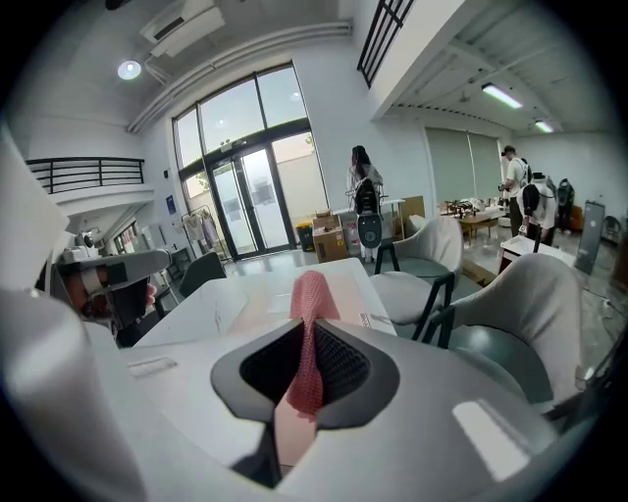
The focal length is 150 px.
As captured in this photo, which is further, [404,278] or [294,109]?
[294,109]

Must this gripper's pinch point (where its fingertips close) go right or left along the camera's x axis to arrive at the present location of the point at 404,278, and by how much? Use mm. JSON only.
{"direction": "right", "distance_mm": 563}

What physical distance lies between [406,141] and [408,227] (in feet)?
5.518

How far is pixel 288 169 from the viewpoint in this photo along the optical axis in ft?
9.208

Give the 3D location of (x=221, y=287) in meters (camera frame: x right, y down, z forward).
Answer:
(-0.355, 0.163, 0.524)

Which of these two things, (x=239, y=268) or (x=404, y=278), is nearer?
(x=404, y=278)

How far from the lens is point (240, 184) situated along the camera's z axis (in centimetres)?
291.3

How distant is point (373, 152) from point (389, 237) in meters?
1.602

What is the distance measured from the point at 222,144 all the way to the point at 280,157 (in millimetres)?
1393

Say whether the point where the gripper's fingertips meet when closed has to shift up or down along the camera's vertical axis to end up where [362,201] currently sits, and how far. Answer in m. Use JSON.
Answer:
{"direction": "up", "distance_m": 0.586}

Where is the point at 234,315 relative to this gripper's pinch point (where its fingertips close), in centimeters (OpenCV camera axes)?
(-19.8, 13.0, 24.3)

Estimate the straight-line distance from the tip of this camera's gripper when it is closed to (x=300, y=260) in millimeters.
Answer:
2565

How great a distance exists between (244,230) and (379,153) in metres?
3.216

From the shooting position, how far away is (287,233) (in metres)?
3.188

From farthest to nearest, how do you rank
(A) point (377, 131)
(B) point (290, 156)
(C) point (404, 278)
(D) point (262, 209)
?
(D) point (262, 209)
(B) point (290, 156)
(A) point (377, 131)
(C) point (404, 278)

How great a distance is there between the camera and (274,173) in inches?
110.88

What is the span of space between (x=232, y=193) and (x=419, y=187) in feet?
12.889

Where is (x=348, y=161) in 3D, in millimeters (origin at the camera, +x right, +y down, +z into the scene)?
(680, -1549, 2449)

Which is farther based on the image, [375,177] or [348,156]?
[348,156]

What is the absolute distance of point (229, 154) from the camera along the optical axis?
2.680m

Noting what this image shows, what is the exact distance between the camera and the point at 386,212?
2.423 metres

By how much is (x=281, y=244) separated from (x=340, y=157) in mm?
2165

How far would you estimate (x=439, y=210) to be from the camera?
259.4cm

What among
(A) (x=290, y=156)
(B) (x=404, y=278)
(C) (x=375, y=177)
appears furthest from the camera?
(A) (x=290, y=156)

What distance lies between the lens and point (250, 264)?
3.099 meters

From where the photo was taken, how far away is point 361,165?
5.155 feet

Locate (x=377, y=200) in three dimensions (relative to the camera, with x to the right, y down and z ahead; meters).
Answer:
(0.774, -0.541, 1.625)
